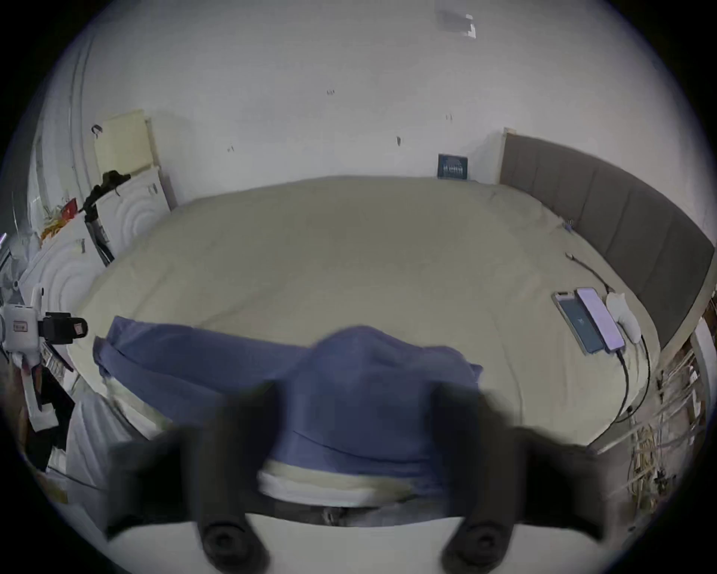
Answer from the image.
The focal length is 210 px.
is the camera less than 200 mm away from the spot at (531, 290)
Reply YES or NO. -> NO
farther from camera: the spot at (481, 331) than the spot at (366, 276)? Reply YES or NO. -> NO
Which of the two, the spot at (508, 202) or the spot at (340, 119), is further from the camera? -> the spot at (340, 119)
